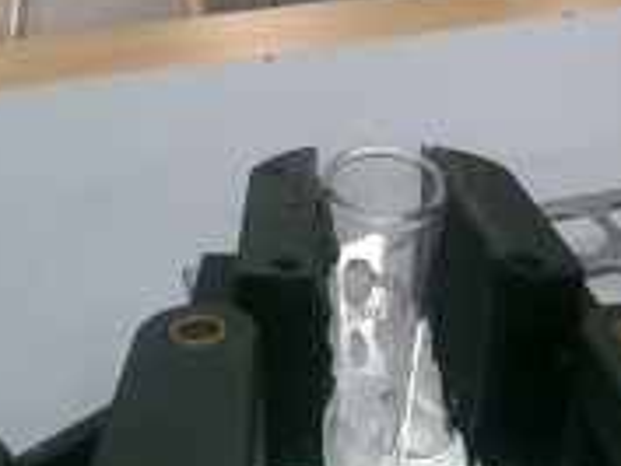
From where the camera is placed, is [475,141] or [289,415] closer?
[289,415]

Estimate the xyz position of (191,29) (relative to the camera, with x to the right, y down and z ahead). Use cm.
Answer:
(-8.0, -13.6, 50.4)

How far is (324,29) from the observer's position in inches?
19.75

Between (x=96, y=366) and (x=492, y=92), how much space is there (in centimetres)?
25.8

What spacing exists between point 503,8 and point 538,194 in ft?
0.752

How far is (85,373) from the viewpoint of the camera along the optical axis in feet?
0.888

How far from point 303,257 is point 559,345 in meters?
0.029

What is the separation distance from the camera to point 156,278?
1.005 ft

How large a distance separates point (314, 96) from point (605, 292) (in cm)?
23.9

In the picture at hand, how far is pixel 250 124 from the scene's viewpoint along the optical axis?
388 mm

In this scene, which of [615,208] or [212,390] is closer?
[212,390]

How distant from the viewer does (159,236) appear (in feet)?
1.063

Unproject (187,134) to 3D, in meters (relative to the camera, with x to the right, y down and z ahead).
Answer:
(-0.062, -0.050, 0.380)

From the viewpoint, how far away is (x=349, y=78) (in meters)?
0.424

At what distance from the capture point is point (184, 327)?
2.98 inches

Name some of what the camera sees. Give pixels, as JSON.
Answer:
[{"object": "clear glass test tube", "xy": [370, 310]}]

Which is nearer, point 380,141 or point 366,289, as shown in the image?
point 366,289

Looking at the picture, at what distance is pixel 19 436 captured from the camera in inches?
9.87
